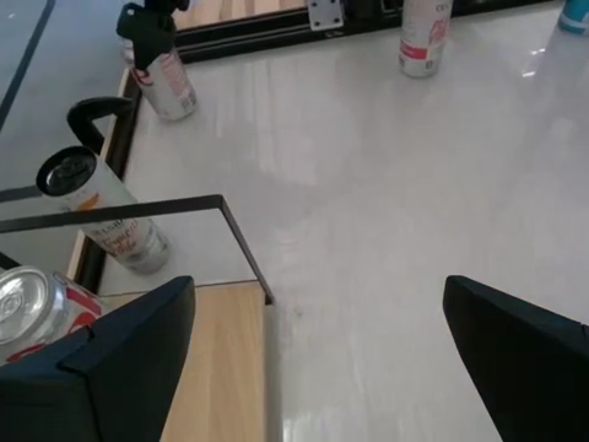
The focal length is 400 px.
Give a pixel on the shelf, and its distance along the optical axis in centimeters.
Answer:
[225, 356], 33.6 centimeters

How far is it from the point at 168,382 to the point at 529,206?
1.443 ft

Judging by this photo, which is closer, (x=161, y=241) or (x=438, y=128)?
(x=161, y=241)

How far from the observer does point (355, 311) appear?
0.390 metres

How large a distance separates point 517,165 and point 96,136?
1.838 feet

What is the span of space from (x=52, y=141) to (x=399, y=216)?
6.032 feet

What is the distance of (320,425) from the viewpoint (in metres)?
0.337

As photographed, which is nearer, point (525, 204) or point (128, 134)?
point (525, 204)

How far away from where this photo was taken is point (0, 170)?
172.6 centimetres

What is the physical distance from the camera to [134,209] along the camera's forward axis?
0.870 ft

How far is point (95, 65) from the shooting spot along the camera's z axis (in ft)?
6.729

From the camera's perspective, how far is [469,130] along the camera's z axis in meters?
0.493

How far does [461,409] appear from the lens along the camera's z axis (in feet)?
1.081

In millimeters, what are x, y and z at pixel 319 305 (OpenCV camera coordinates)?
(25, 84, 398)

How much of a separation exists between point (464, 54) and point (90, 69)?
6.699 ft

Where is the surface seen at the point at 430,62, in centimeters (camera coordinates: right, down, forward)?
(18.0, -21.1, 53.3)

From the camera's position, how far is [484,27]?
0.589m

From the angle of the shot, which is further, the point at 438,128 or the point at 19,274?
the point at 438,128
